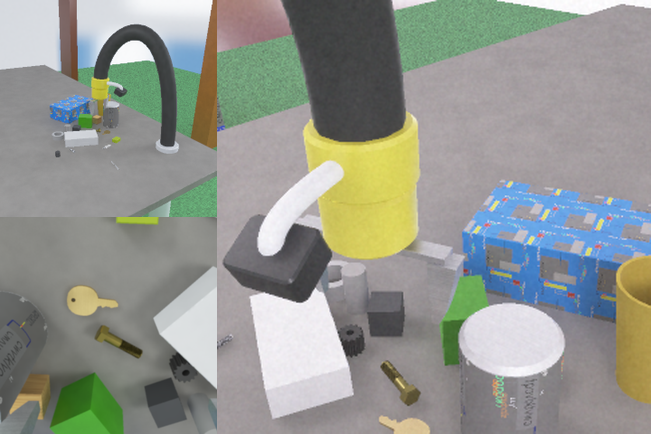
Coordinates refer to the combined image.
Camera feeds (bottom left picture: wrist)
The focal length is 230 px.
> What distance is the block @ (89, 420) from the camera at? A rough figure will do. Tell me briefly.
From the lens, the block @ (89, 420) is about 21 cm away.
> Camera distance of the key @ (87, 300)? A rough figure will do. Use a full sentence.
The distance from the camera to the key @ (87, 300) comes out to 21 cm.
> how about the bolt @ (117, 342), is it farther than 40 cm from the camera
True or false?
False
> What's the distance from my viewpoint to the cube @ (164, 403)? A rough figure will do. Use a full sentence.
In this image, the depth of the cube @ (164, 403) is roughly 22 cm.
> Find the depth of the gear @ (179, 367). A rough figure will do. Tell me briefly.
From the lens, the gear @ (179, 367) is about 22 cm away.
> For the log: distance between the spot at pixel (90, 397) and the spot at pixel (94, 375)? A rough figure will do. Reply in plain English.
Straight-line distance, the spot at pixel (90, 397) to the spot at pixel (94, 375): 3 cm.
